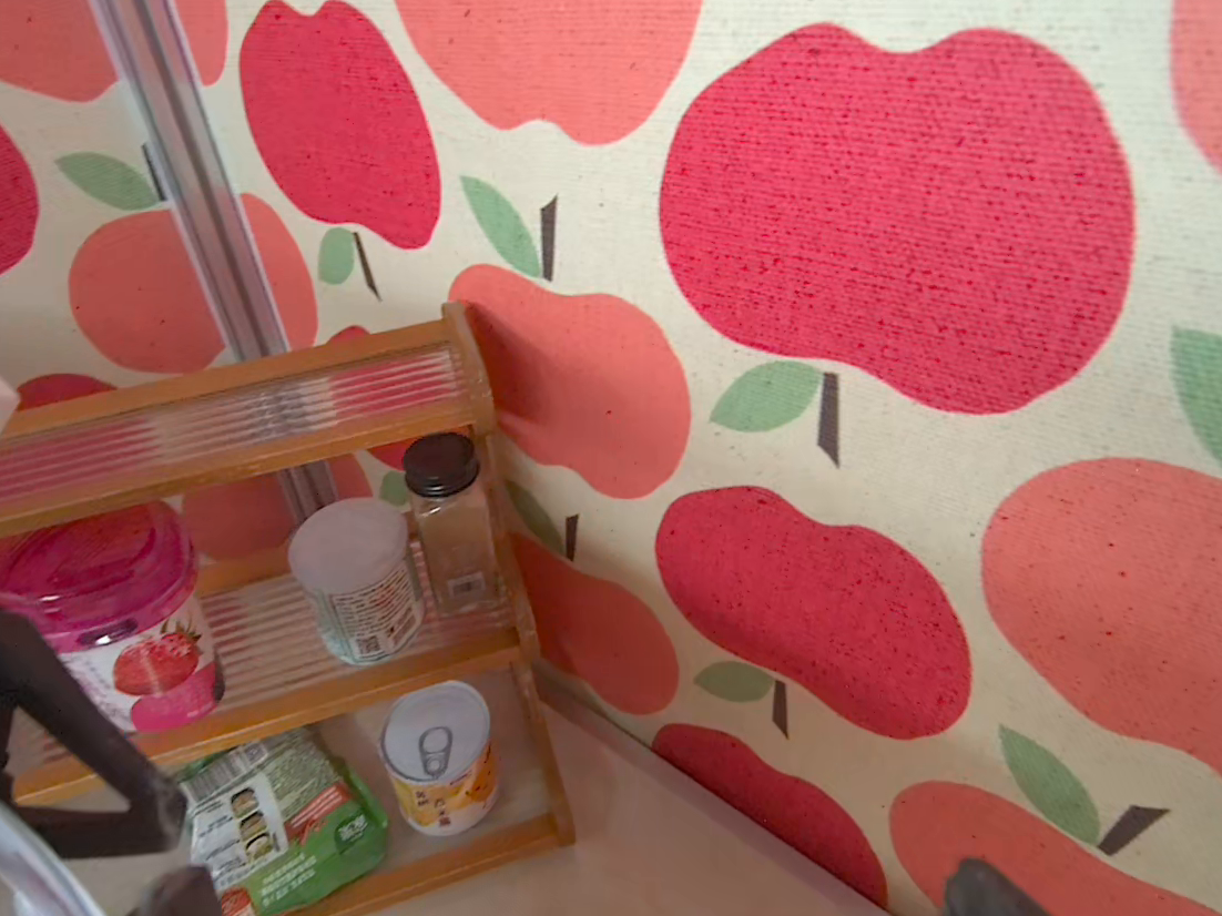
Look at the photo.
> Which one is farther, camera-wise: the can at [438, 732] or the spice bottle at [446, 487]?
the can
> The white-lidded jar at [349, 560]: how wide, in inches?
approx. 2.4in
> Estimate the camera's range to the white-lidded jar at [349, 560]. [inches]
approx. 16.9in
